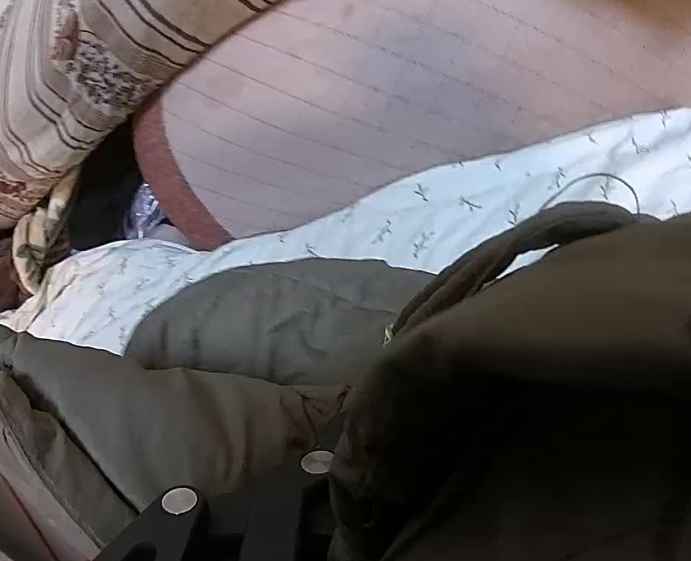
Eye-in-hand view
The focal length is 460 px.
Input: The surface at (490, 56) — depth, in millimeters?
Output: 318
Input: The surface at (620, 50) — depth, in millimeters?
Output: 282
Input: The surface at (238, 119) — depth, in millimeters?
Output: 410
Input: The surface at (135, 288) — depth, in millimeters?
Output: 539
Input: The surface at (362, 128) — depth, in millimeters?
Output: 386
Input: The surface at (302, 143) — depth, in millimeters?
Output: 408
